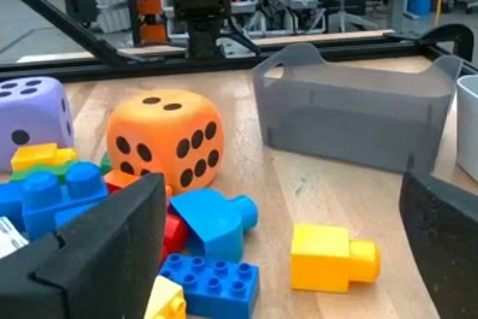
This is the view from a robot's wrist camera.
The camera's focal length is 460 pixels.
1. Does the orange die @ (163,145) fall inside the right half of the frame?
no
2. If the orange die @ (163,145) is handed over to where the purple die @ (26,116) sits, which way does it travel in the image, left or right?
left
